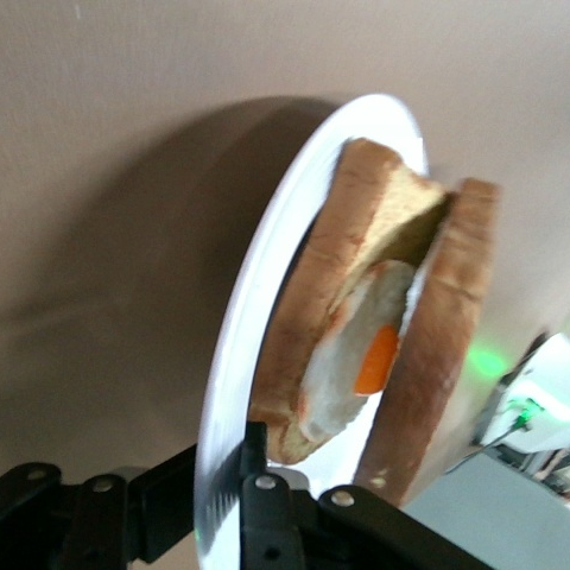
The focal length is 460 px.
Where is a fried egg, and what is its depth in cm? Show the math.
Position in the image: (356, 350)
Opposite edges: (321, 441), (391, 260)
Apparent size = sqrt((391 - 321)^2 + (441 - 260)^2) = 194 px
Physical size: about 7.6 cm
Depth = focal length * physical size / apparent size = 460 * 7.6 / 194 = 18.0 cm
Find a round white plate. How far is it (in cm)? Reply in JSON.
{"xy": [377, 118], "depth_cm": 15.8}
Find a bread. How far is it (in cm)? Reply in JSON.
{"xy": [382, 213], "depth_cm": 15.0}
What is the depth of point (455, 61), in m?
0.235
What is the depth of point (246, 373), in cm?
13.4
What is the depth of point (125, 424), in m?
0.210
